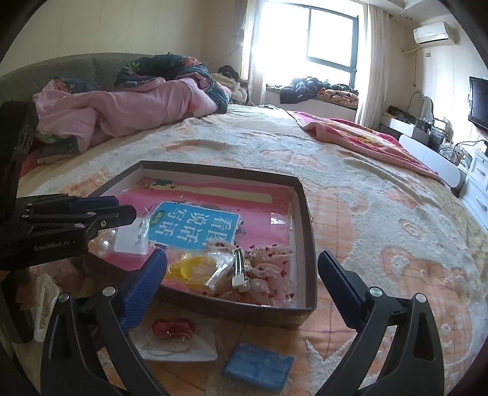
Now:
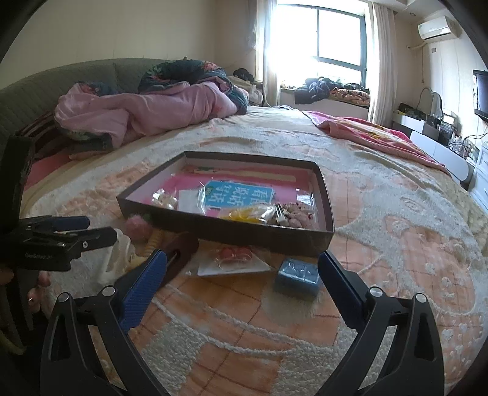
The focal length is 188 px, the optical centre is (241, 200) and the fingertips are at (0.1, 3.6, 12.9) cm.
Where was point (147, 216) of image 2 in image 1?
[78, 259]
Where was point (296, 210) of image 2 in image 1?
[265, 260]
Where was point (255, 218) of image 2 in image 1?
[200, 281]
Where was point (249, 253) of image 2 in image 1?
[189, 333]
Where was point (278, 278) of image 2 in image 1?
[226, 375]
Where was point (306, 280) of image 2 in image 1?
[265, 381]
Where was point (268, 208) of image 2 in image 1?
[222, 262]
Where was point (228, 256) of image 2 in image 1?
[161, 334]
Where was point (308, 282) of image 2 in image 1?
[268, 384]
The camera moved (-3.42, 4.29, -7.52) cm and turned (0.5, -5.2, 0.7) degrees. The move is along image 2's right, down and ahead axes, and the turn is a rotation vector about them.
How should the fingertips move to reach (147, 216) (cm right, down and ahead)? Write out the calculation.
Same point in image 1: (78, 259)
Lens distortion: too large to triangulate
Depth by eye ~ 21.6 cm
Right of the camera ~ -12.0 cm
Down from the camera ~ 2.0 cm
From the fingertips = (right, down, depth) - fingertips = (-12.0, 2.0, 21.6) - (0.1, 3.6, 12.9) = (-12.1, -1.6, 8.7) cm
Between the fingers? no
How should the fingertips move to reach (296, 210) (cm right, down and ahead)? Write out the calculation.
Same point in image 1: (265, 260)
Lens distortion: small
Without the rotation = (265, 260) rotated by (-0.5, 5.2, -0.7) degrees = (283, 262)
Disparity in y = 262 - 210 = 52 px
Pixels from centre = 262 - 200 = 62 px
Depth = (focal length * move down - pixels from centre * move ahead) / disparity = (188 * 4.29 - 62 * (-7.52)) / 52 = (806.52 - (-466.24)) / 52 = 1272.76 / 52 = 24.5 cm
Right of the camera ~ 7.4 cm
Down from the camera ~ 1.3 cm
From the fingertips = (right, down, depth) - fingertips = (7.4, 1.3, 24.5) - (0.1, 3.6, 12.9) = (7.3, -2.3, 11.6) cm
Between the fingers? no
